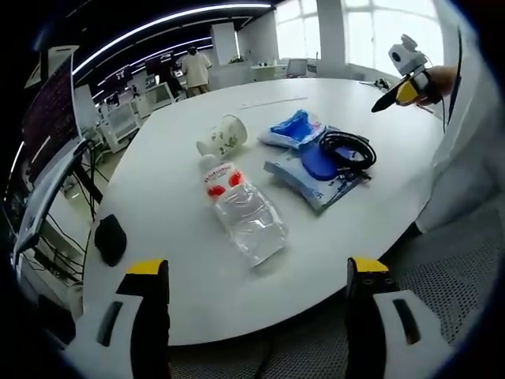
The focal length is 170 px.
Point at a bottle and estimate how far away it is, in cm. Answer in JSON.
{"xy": [248, 215], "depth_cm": 16.3}
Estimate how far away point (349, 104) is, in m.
0.53
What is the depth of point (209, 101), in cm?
70.9
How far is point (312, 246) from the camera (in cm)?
17.2
